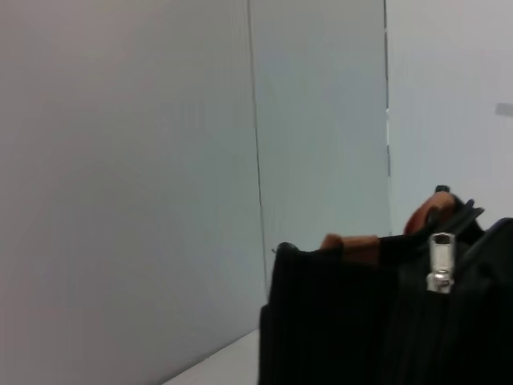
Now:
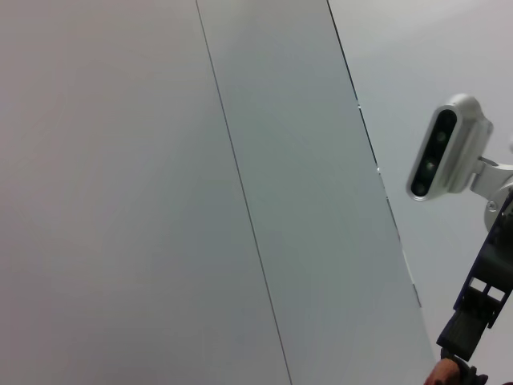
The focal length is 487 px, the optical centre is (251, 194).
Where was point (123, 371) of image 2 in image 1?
[102, 156]
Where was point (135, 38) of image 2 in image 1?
out of view
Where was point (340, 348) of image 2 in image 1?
[309, 186]
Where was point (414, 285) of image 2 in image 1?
[388, 147]
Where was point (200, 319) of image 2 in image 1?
[185, 125]
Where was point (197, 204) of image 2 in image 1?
[199, 0]
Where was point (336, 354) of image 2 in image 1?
[304, 190]
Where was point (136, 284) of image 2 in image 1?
[125, 70]
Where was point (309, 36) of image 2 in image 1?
out of view
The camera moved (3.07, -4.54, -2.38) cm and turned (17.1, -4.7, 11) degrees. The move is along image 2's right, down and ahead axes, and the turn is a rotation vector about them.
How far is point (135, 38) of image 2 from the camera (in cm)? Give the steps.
Same point in image 1: out of view, so can't triangulate
Depth by eye ~ 59.3 cm
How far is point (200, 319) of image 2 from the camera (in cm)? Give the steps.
Same point in image 1: (185, 125)
Lens distortion: small
Without the rotation = (185, 125) rotated by (-17.1, 4.7, -11) degrees = (227, 281)
Shift in y = 281 - 319 = -38 px
Pixels from centre = 281 - 194 = 87 px
Depth = (focal length * move down - pixels from centre * move ahead) / shift = (487 * (-4.54) - 87 * (-2.38)) / (-38) = (-2210.98 - (-207.06)) / (-38) = -2003.92 / (-38) = 52.7 cm
